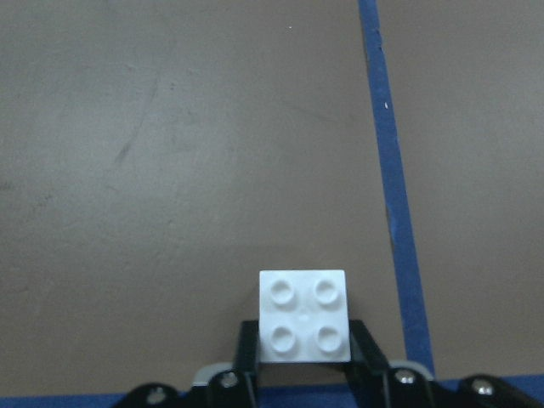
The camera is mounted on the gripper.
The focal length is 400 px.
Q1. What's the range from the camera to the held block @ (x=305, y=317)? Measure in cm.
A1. Estimated at 14 centimeters.

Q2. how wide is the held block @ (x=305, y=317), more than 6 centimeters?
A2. No

